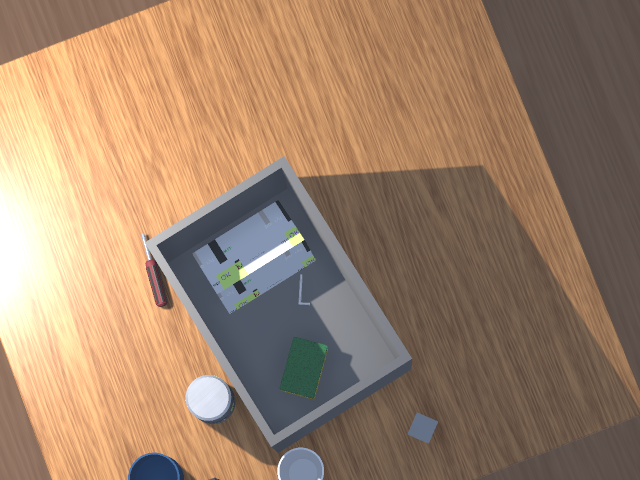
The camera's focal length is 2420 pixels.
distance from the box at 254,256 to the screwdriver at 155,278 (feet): 0.6
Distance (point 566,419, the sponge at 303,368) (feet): 1.4
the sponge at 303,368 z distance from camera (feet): 13.0
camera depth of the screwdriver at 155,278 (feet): 13.2
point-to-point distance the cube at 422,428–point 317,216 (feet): 1.3
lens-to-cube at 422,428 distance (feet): 13.0
